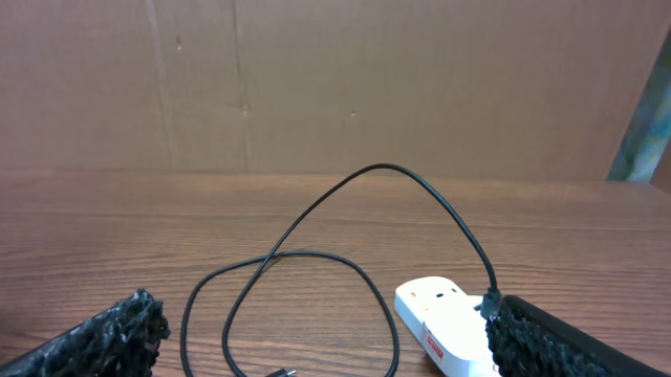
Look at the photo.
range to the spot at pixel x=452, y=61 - 0.56 meters
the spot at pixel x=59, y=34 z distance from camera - 0.56 meters
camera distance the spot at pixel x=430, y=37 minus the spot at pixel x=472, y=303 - 0.27 meters
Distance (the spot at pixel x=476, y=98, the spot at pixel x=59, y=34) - 0.71 meters
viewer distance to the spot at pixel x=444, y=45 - 0.55 meters
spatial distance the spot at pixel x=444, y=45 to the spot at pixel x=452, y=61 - 0.03 meters
